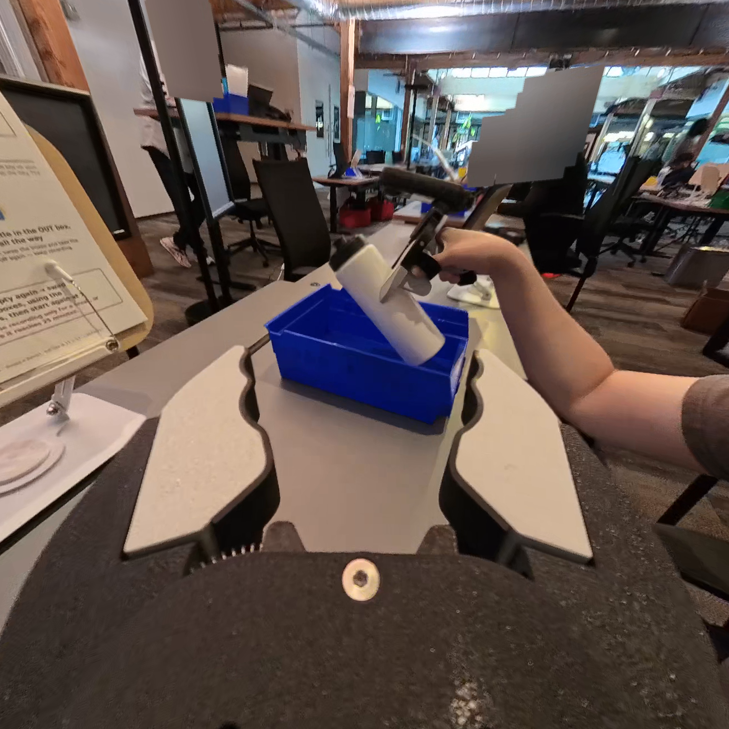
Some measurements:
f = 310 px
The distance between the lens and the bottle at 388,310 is 17 inches.
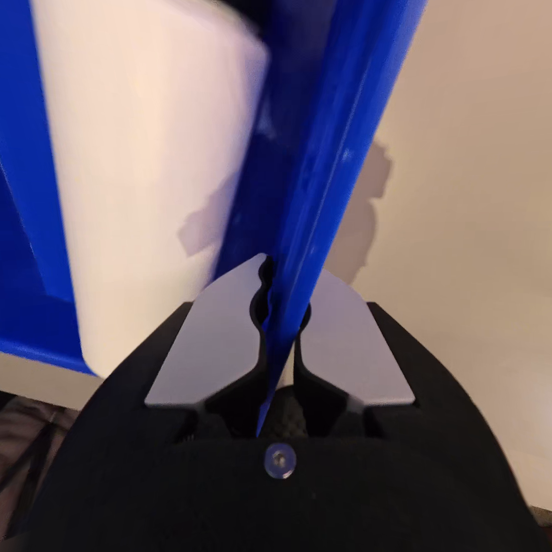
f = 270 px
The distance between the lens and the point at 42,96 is 6 inches.
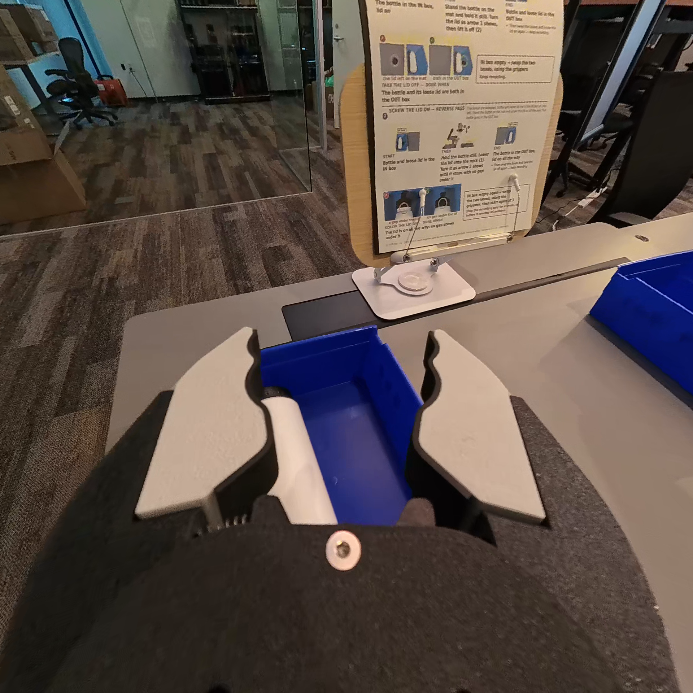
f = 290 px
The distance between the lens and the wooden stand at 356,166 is 15 inches.
